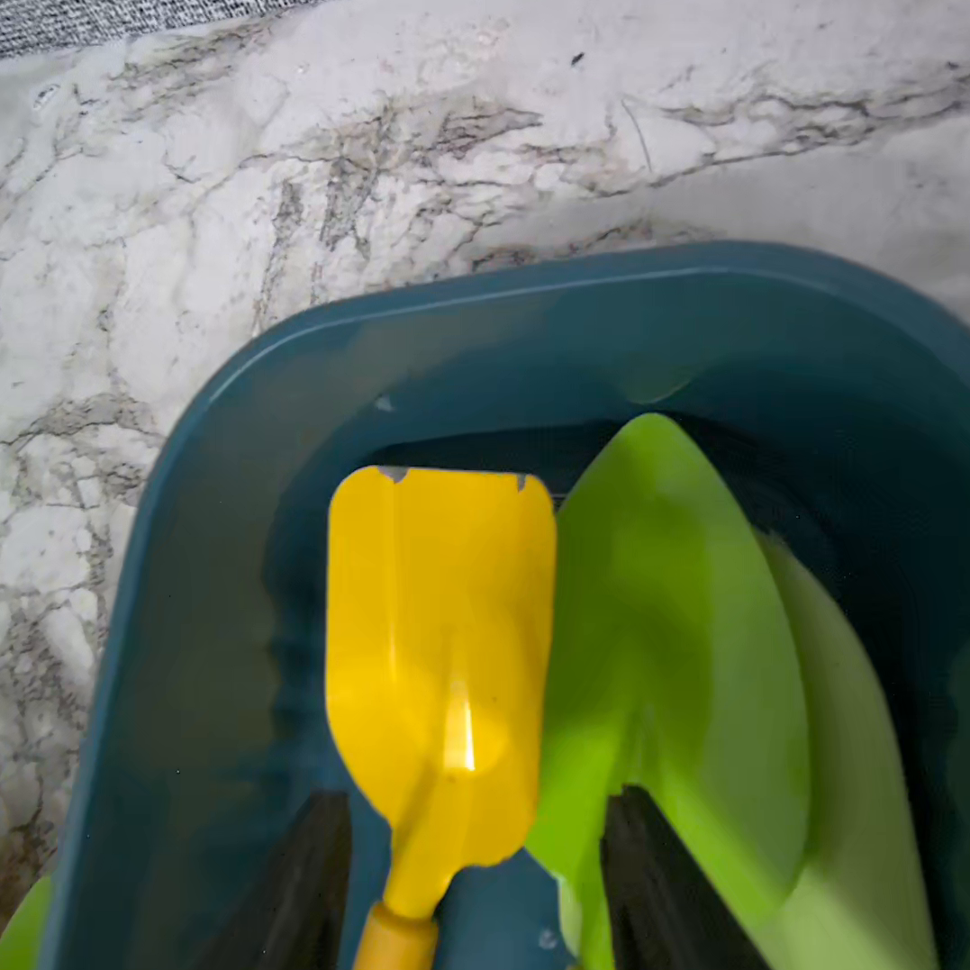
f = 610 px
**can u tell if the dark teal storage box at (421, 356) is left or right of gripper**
Confirmed: left.

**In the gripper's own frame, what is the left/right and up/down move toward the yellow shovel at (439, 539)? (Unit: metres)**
To line the gripper up with the yellow shovel at (439, 539) in its own frame, it should move 0.007 metres to the left and 0.029 metres up.

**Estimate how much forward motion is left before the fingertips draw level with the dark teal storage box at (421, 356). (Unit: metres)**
0.068 metres more.

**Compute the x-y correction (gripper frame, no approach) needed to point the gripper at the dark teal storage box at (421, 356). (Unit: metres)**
It's 0.013 metres to the left and 0.052 metres up.

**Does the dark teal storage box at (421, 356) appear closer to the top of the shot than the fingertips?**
Yes.

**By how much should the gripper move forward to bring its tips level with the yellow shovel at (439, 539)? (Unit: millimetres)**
Something like 34 millimetres.

